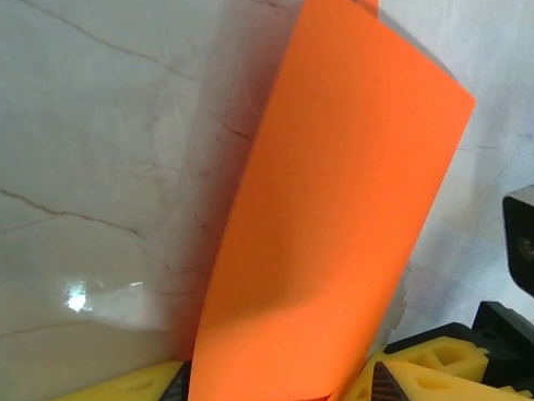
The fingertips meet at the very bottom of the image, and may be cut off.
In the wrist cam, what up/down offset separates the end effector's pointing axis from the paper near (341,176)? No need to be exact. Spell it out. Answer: four centimetres up
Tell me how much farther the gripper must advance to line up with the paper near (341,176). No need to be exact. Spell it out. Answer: two centimetres
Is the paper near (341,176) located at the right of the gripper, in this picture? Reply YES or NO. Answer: YES
